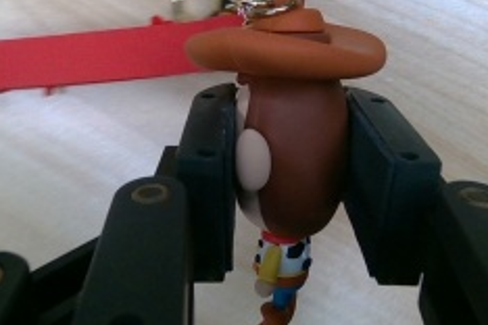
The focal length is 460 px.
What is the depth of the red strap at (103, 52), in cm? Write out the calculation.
True size ≈ 1.6 cm
Endpoints: (101, 32), (106, 79)
Apparent size = √((106 - 101)² + (79 - 32)²) = 47 px
Distance = focal length · true size / apparent size = 460 · 1.6 / 47 = 15.7 cm
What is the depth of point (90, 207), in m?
0.167
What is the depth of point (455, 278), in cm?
6.4
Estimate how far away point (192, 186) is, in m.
0.077
